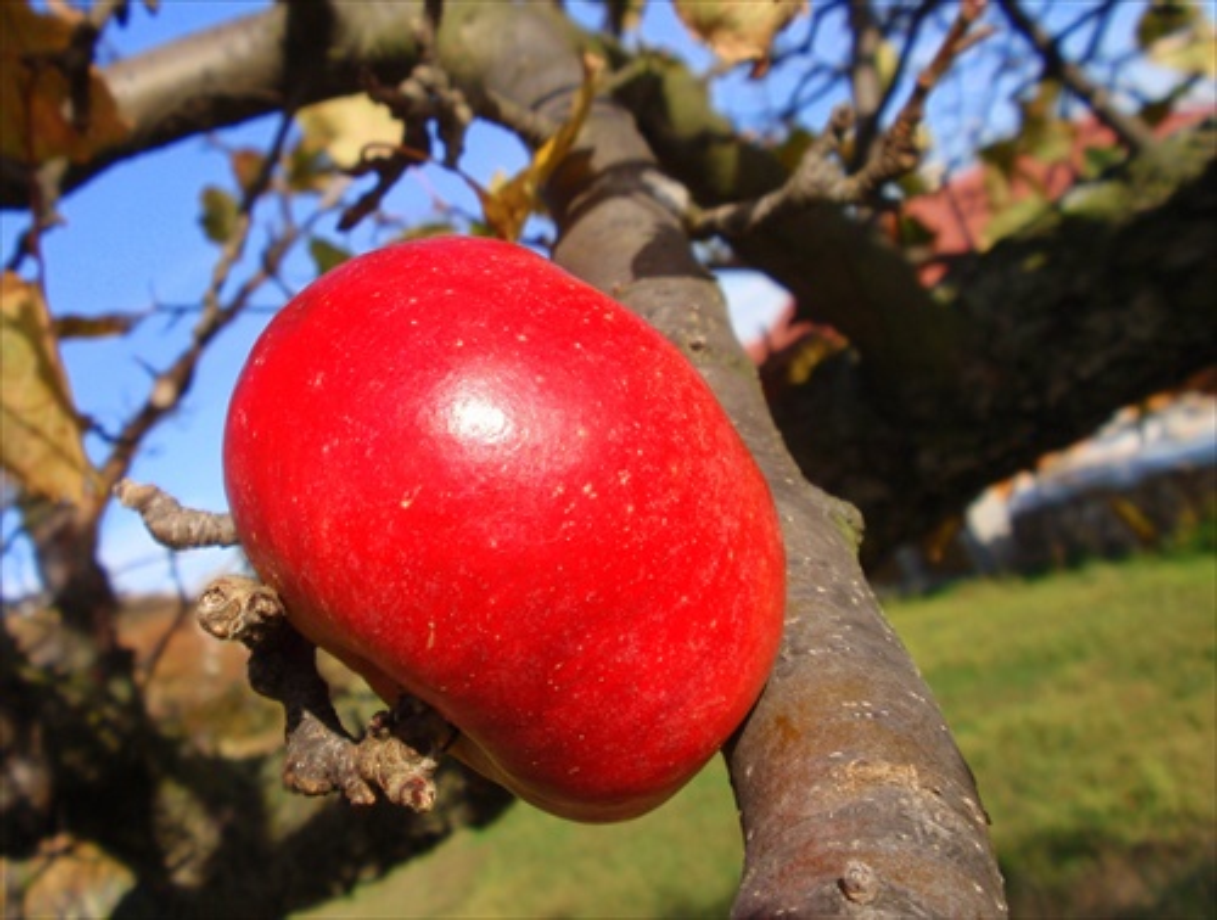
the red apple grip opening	7.9 cm
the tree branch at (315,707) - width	1.1 cm
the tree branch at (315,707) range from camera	23.8 cm
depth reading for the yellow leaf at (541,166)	31.2 cm
